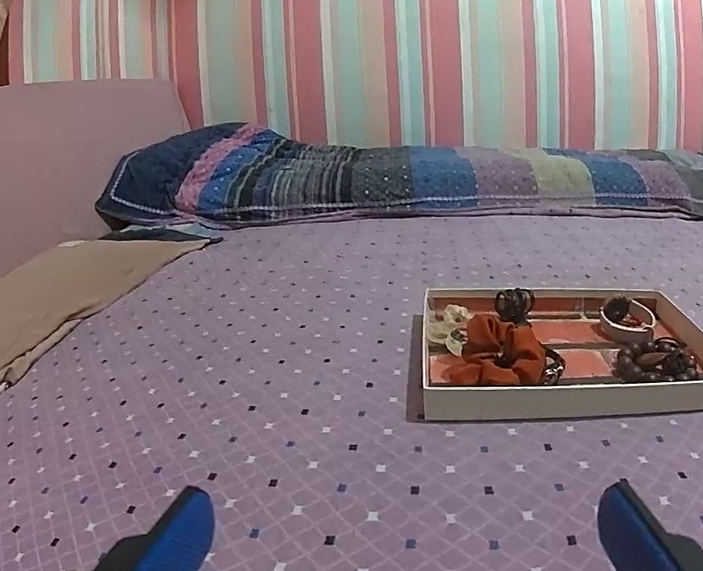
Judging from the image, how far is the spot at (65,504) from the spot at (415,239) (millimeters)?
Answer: Just about 831mm.
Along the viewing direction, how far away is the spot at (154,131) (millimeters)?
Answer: Approximately 1635mm.
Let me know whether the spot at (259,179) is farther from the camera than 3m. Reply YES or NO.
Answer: NO
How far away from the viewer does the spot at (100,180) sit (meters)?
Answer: The depth is 1.311m.
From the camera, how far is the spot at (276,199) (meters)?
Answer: It's 1.273m away.
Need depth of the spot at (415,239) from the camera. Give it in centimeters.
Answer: 99.7cm.
